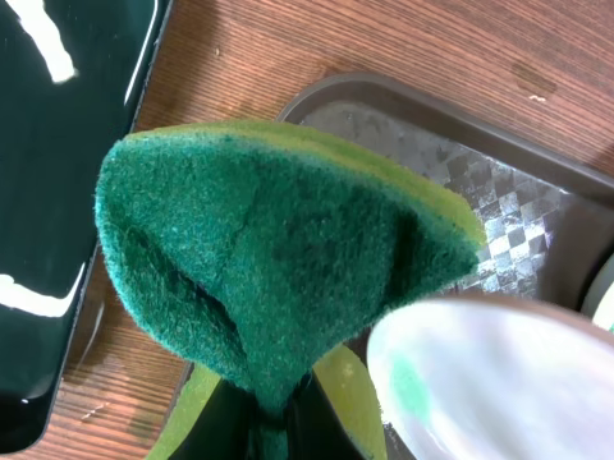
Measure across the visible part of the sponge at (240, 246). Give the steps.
Real size ≈ 5.1 cm
Edges: (137, 322), (369, 152)
Apparent size = √((369 − 137)² + (322 − 152)²) = 288 px
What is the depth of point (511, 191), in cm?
25.4
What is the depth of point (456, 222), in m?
0.07
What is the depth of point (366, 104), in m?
0.22
